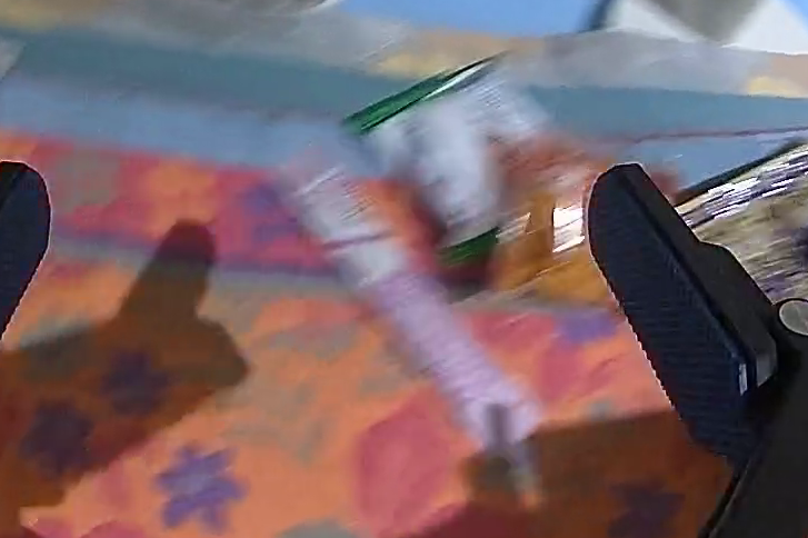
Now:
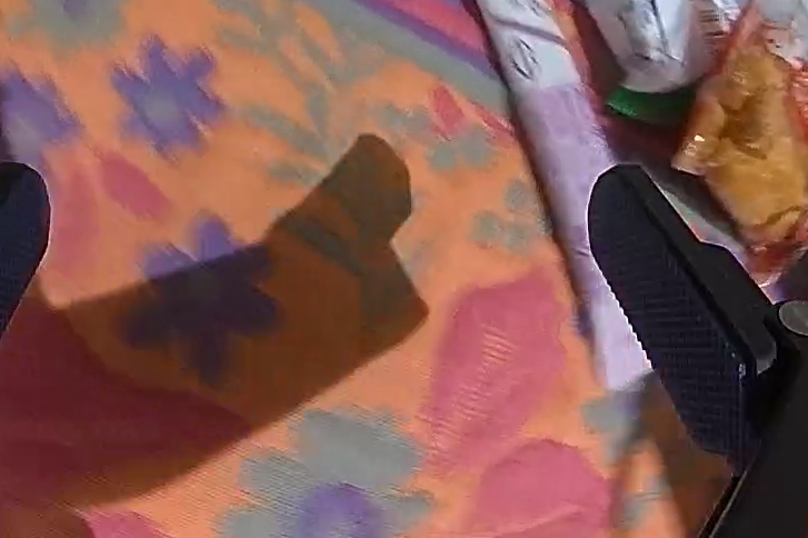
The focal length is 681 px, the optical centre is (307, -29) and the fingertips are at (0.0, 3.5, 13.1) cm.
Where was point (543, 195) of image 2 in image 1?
[400, 353]
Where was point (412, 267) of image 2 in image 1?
[321, 428]
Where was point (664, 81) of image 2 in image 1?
[476, 229]
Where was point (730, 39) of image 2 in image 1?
[523, 177]
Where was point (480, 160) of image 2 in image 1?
[350, 341]
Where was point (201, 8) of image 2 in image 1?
[132, 317]
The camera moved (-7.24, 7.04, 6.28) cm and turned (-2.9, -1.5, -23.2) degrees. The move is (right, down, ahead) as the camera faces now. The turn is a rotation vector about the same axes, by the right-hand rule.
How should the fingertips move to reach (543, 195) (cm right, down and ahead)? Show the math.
Match in image 1: (400, 353)
Lens distortion: too large to triangulate
Depth by eye: about 15.9 cm
Right of the camera: about 6.0 cm
Down from the camera: about 5.7 cm
From the fingertips = (right, down, depth) - fingertips = (6.0, 5.7, 15.9) - (0.0, 3.5, 13.1) = (6.0, 2.2, 2.8) cm
If I closed now, would that point be between the fingertips? no
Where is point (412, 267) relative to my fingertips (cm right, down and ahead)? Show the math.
Match in image 1: (321, 428)
Lens distortion: too large to triangulate
Depth by eye: about 13.7 cm
Right of the camera: about 2.3 cm
Down from the camera: about 6.4 cm
From the fingertips = (right, down, depth) - fingertips = (2.3, 6.4, 13.7) - (0.0, 3.5, 13.1) = (2.3, 2.9, 0.6) cm
If I closed now, would that point be between the fingertips? no
